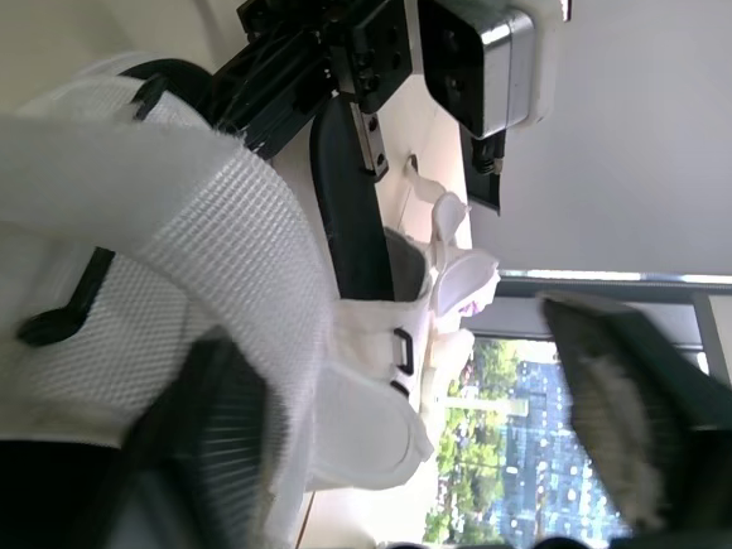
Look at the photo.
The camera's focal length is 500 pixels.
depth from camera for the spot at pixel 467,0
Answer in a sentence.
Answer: I'd estimate 14.0 cm.
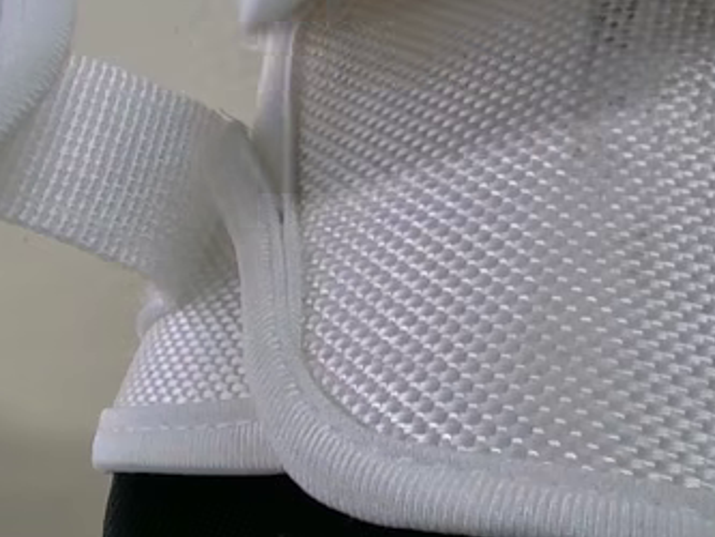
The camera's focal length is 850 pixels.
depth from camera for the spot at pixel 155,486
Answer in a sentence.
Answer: I'd estimate 10.2 cm.
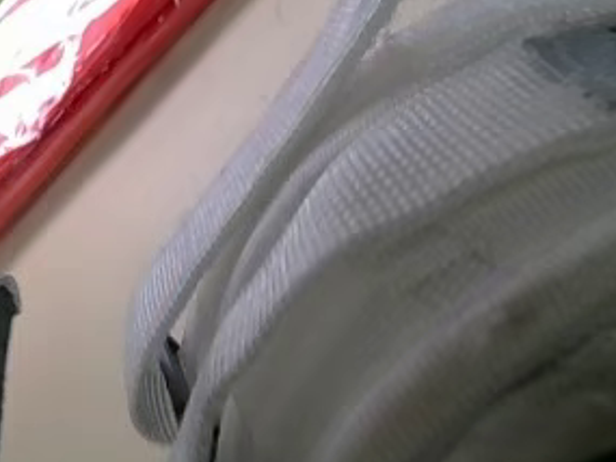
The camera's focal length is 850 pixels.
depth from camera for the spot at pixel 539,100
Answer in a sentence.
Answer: I'd estimate 8.6 cm.
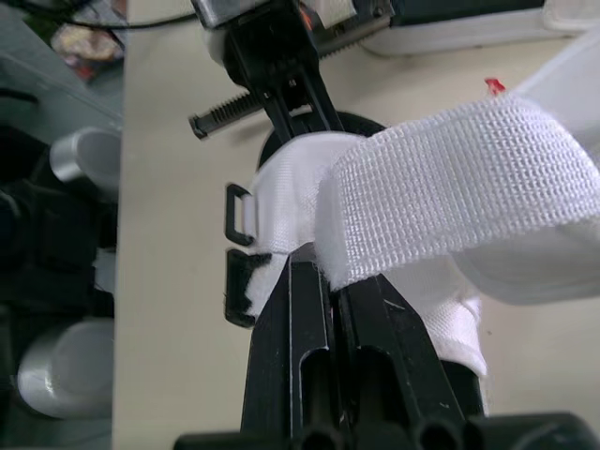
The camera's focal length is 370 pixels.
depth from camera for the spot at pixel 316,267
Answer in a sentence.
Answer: I'd estimate 7.5 cm.
